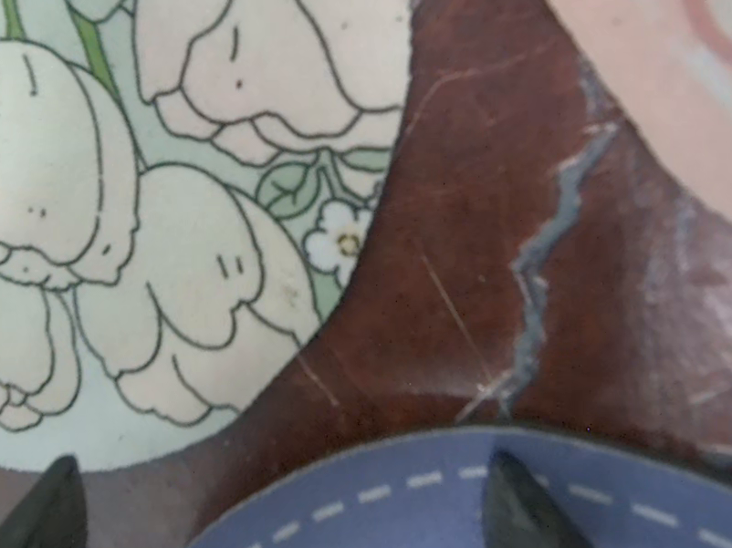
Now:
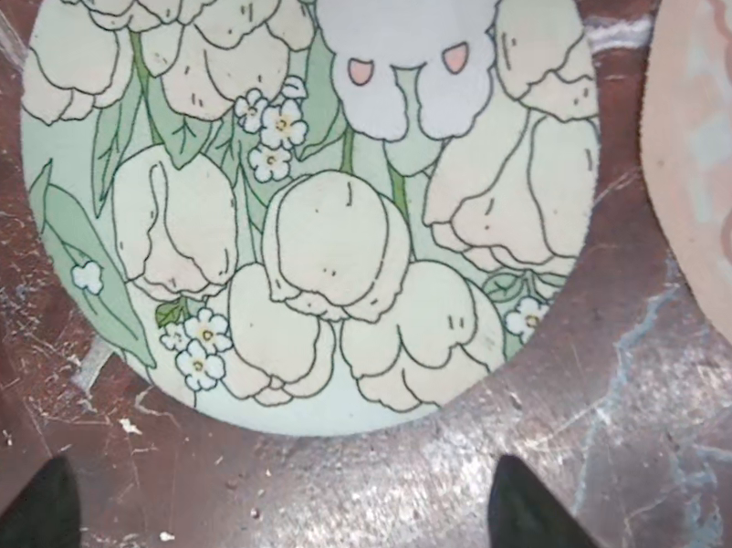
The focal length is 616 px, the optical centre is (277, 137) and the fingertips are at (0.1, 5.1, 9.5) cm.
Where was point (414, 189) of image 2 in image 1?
[116, 41]
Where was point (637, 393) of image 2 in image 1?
[573, 354]
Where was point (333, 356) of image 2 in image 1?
[75, 345]
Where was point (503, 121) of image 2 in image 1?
out of view
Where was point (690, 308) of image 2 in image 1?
[645, 171]
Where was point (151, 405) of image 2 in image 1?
out of view
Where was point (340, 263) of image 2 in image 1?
[47, 193]
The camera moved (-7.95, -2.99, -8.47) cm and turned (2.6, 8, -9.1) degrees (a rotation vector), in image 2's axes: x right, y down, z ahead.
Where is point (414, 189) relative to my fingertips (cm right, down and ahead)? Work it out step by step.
Match in image 1: (116, 41)
Lens distortion: small
Corrected for the turn = (116, 41) rotated by (-2.6, -8, 9.1) degrees = (38, 33)
Shift in x = 38 - 414 = -376 px
Pixels from centre = 38 - 277 = -239 px
Depth = (focal length * move right - pixels from centre * move ahead) / shift = (616 * (-7.95) - (-239) * (-8.47)) / (-376) = (-4897.2 - 2024.33) / (-376) = -6921.53 / (-376) = 18.4 cm
Right of the camera ≈ 4.1 cm
Down from the camera ≈ 1.4 cm
From the fingertips = (right, down, depth) - fingertips = (4.1, 1.4, 18.4) - (0.1, 5.1, 9.5) = (4.0, -3.7, 8.9) cm
Between the fingers? no
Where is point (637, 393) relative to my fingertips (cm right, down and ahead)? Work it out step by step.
Match in image 1: (573, 354)
Lens distortion: small
Corrected for the turn = (573, 354) rotated by (-2.6, -8, 9.1) degrees = (440, 410)
Shift in x = 440 - 637 = -197 px
Pixels from centre = 440 - 277 = 163 px
Depth = (focal length * move right - pixels from centre * move ahead) / shift = (616 * (-7.95) - 163 * (-8.47)) / (-197) = (-4897.2 - (-1380.61)) / (-197) = -3516.59 / (-197) = 17.9 cm
Right of the camera ≈ 10.5 cm
Down from the camera ≈ 7.0 cm
From the fingertips = (right, down, depth) - fingertips = (10.5, 7.0, 17.9) - (0.1, 5.1, 9.5) = (10.4, 1.9, 8.4) cm
Between the fingers? no
